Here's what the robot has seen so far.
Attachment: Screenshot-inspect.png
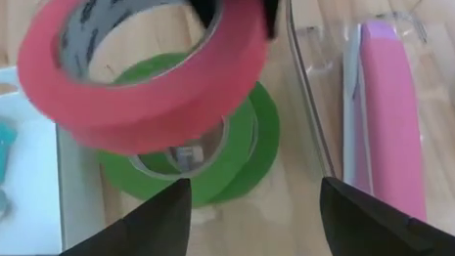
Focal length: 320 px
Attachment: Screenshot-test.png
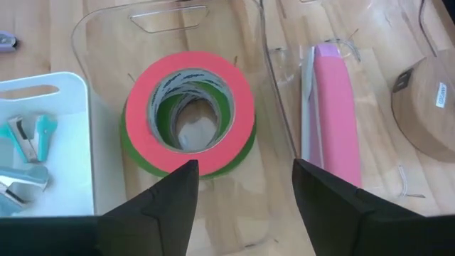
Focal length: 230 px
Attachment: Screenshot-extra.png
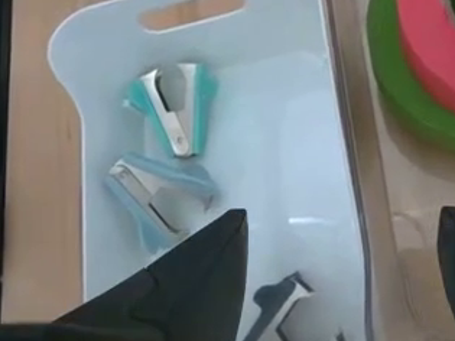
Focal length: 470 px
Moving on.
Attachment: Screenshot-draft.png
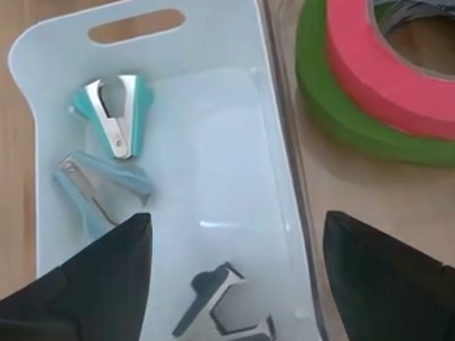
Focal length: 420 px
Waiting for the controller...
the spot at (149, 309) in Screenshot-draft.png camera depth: 25.3 centimeters.
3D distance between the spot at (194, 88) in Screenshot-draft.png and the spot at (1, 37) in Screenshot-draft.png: 17.4 centimeters.
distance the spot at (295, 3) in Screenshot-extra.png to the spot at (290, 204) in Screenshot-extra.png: 10.8 centimeters.
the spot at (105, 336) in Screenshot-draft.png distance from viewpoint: 6.8 centimeters.
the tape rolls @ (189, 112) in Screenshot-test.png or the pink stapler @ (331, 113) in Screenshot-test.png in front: The pink stapler.
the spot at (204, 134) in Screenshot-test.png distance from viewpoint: 28.4 centimeters.
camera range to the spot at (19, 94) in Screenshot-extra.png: 35.4 centimeters.
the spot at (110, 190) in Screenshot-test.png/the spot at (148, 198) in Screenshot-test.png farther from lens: The spot at (110, 190) in Screenshot-test.png.
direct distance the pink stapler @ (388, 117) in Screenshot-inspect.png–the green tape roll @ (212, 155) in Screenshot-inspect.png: 13.4 centimeters.
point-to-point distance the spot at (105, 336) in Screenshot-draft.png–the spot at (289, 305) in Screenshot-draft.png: 19.0 centimeters.
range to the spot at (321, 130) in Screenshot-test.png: 22.5 centimeters.
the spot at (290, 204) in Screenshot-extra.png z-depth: 26.1 centimeters.
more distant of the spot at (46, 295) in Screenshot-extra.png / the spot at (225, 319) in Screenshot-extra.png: The spot at (46, 295) in Screenshot-extra.png.
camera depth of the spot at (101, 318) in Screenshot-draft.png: 6.6 centimeters.
